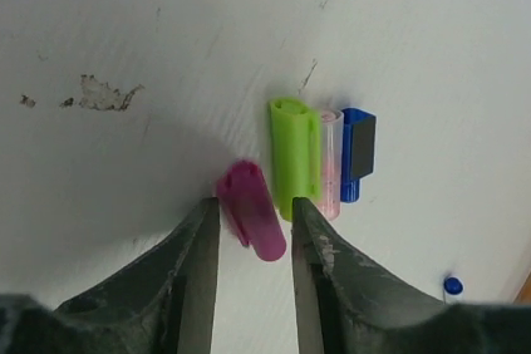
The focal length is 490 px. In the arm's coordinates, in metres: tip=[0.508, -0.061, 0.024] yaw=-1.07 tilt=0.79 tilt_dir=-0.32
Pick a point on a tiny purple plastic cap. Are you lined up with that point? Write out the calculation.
Tiny purple plastic cap: at (245, 200)
Going straight down, the gripper lands at: (252, 206)
Gap right in the picture ~ -0.003 m
Gap up in the picture ~ 0.003 m
Picture right, in the arm's axes = (cos(yaw), sin(yaw)) = (cos(-1.07), sin(-1.07)) = (0.480, -0.877)
Picture up, in the arm's axes = (-sin(yaw), cos(yaw)) = (0.877, 0.480)
Move = gap right * picture right + gap up * picture up = -0.003 * (0.480, -0.877) + 0.003 * (0.877, 0.480) = (0.001, 0.004) m
New position = tip + move = (0.508, -0.061) + (0.001, 0.004) = (0.509, -0.057) m
Length of the move = sqrt(0.001**2 + 0.004**2) = 0.004 m
Lined up (within 0.02 m)? 0.004 < 0.02, so yes
